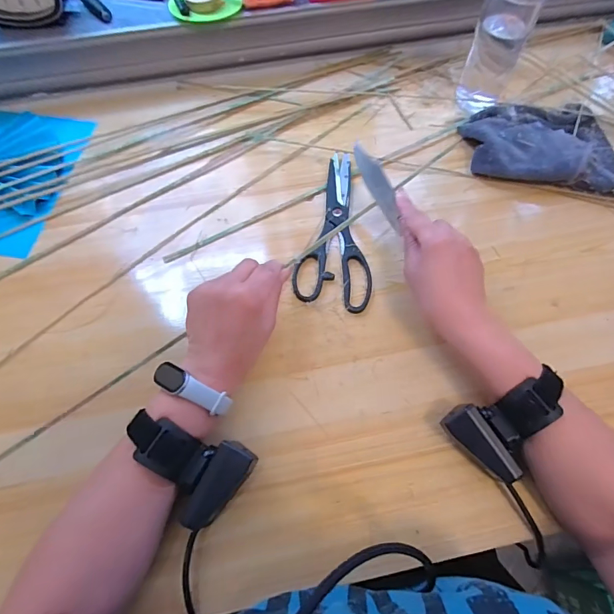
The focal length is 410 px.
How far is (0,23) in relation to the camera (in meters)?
0.510

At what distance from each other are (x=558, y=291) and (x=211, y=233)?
1.271 ft

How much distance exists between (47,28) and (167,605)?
635 millimetres

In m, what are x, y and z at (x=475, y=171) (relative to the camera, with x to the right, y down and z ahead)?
(0.204, -0.162, 0.486)

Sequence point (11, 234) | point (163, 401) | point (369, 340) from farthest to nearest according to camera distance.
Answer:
point (11, 234), point (369, 340), point (163, 401)

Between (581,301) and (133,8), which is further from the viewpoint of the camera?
(133,8)

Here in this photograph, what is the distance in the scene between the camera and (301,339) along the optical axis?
417mm

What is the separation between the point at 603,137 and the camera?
497mm

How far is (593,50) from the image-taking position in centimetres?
54.8

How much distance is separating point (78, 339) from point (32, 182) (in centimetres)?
21.5

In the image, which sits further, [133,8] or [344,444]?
[133,8]

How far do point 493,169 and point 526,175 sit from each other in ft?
0.150

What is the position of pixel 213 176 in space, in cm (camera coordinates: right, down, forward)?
(-11.2, -15.8, 50.5)

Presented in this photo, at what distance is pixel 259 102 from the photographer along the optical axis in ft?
1.791

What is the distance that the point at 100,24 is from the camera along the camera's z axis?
20.31 inches

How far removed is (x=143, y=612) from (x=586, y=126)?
695mm

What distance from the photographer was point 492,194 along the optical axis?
0.481 m

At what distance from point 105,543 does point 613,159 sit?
64.9cm

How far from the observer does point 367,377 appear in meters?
0.401

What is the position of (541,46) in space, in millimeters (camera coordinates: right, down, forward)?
(336, -371, 575)

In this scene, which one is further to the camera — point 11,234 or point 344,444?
point 11,234

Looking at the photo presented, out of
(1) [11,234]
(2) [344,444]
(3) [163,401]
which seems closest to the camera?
(3) [163,401]

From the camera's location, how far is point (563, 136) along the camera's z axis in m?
0.480
